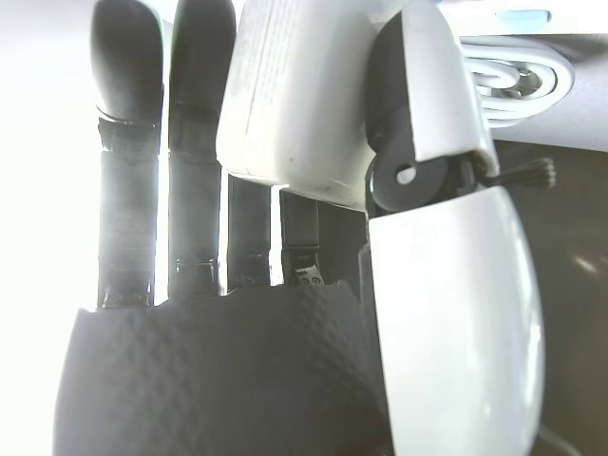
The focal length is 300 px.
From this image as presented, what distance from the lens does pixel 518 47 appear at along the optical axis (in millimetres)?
157

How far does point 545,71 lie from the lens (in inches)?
6.84

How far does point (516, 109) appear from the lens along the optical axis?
19.8cm

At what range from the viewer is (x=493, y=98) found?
19.7 cm
